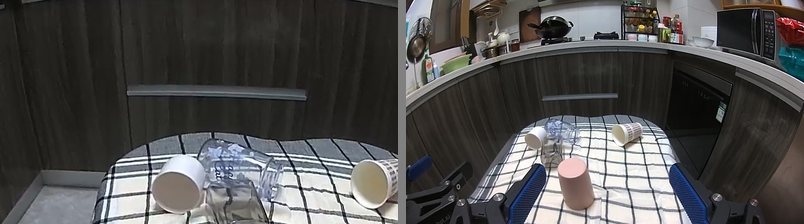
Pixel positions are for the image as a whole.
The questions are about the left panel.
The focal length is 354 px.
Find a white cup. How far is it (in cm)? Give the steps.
Pixel: (179, 183)
Endpoints: (178, 154), (178, 213)
Span in pixels = 213 - 154 = 59 px
True span ≈ 8.4 cm
Depth = focal length · true span / span in pixels = 354 · 8.4 / 59 = 50.4 cm
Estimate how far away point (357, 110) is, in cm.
111.2
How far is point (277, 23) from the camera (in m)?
1.010
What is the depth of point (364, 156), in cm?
63.1
